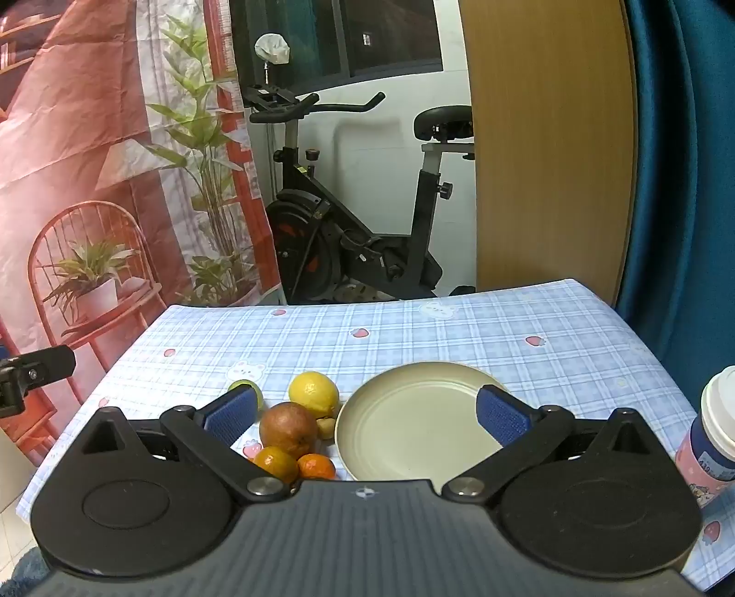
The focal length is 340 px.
Compare the spot at pixel (x=630, y=251) with the spot at pixel (x=218, y=177): which one is closer to the camera?
Answer:
spot at pixel (x=630, y=251)
Please determine whether the spot at pixel (x=627, y=178) is closer to the camera than the spot at pixel (x=388, y=231). (yes/no)
Answer:
yes
What is the distance between the camera and the spot at pixel (x=652, y=385) in mm? Number only.
Answer:
330
Report the depth value at the spot at pixel (x=476, y=139). Give it in mm. Number only.
Answer:
565
What's the depth to the spot at pixel (x=422, y=34) in mm? Number only.
Answer:
1035
What's the as-the-crow-flies distance from the spot at pixel (x=627, y=178) to the spot at pixel (x=422, y=34) in mm? Number only.
Answer:
1060
